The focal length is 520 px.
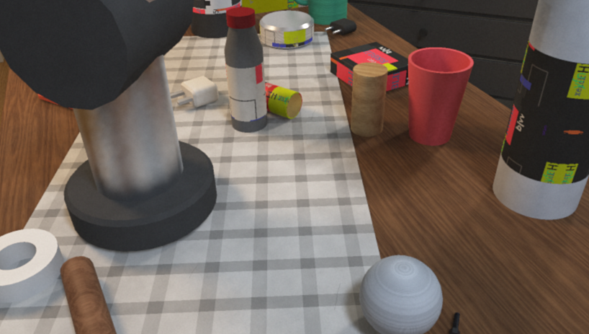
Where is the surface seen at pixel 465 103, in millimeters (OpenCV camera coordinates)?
(214, -79, 651)

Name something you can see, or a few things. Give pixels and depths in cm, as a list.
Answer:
- battery (282, 101): 60.7 cm
- bolt (455, 326): 37.1 cm
- bottle (245, 71): 55.8 cm
- can (286, 29): 78.0 cm

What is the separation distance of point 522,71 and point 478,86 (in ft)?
4.460

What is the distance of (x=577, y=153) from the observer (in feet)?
1.406

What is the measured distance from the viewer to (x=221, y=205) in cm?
49.3

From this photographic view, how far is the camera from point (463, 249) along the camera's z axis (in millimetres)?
441

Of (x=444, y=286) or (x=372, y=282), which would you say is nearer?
(x=372, y=282)

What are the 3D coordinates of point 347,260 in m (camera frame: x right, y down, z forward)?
(0.044, 0.078, 0.431)

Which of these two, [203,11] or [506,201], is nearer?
[506,201]

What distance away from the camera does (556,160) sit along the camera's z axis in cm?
43.4

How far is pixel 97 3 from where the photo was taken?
1.065 feet

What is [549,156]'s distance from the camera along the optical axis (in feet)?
1.426

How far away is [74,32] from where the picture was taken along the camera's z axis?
1.118 feet

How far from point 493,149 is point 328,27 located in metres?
0.382

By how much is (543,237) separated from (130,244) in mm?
354

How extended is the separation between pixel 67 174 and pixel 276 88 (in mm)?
250

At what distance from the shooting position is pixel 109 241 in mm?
436

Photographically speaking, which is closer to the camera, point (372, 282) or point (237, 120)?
point (372, 282)
